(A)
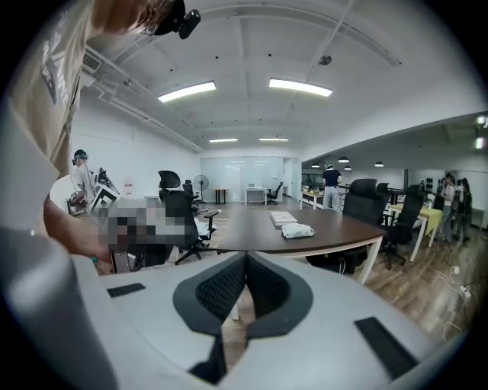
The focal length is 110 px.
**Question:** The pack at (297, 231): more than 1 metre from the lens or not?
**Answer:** No.

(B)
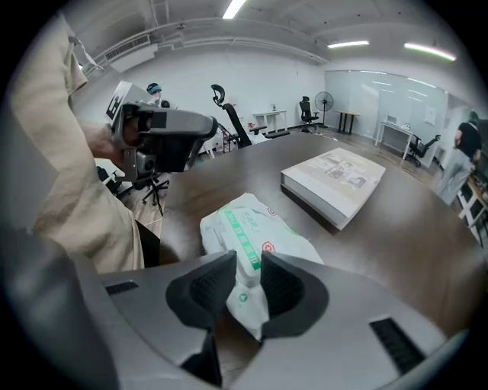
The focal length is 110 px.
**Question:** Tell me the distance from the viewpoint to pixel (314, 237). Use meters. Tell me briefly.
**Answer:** Around 0.17 metres.

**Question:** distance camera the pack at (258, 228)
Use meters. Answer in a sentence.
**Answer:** The depth is 0.15 metres.

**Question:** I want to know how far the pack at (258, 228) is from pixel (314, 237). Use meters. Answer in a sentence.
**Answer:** It's about 0.10 metres.

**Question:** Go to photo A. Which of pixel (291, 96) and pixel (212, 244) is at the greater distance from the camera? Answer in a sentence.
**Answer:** I think pixel (291, 96).

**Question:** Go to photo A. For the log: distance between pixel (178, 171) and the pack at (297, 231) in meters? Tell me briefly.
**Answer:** Just about 4.84 metres.

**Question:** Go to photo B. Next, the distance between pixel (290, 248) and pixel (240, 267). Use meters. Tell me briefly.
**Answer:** About 0.06 metres, straight-line.

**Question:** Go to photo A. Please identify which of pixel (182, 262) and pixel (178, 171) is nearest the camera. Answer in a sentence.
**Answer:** The nearer one is pixel (182, 262).

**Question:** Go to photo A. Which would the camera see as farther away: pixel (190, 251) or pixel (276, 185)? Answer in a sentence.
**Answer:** Pixel (276, 185), it's more distant.

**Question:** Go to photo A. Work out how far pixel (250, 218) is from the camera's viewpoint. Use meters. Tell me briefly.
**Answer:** Maybe 1.02 metres.

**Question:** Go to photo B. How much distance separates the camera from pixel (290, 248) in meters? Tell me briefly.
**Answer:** Estimated at 0.12 metres.

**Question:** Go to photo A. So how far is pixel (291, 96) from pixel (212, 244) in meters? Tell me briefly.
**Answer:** Around 4.40 metres, point to point.

